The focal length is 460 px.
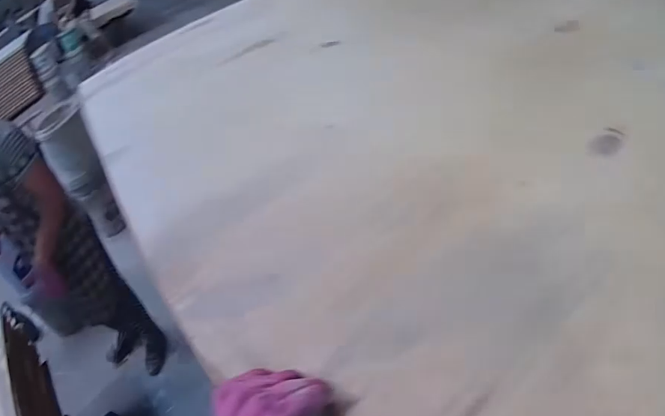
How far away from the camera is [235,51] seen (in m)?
0.976

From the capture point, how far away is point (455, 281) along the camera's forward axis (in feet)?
1.332

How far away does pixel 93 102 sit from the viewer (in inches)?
40.93

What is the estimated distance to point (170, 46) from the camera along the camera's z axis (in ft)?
3.744

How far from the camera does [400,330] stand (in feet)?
1.249

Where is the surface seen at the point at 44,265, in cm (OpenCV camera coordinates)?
(-115.6, 21.3, 152.9)

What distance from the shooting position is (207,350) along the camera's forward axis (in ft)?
1.369

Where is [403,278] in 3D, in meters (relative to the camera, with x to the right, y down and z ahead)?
(0.066, 0.066, 0.426)

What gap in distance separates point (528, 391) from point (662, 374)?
108mm

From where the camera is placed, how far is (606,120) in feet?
1.663

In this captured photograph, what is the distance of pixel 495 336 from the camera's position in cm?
34.9

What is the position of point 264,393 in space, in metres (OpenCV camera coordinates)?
(-0.059, 0.140, 0.335)

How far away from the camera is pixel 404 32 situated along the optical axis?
840mm
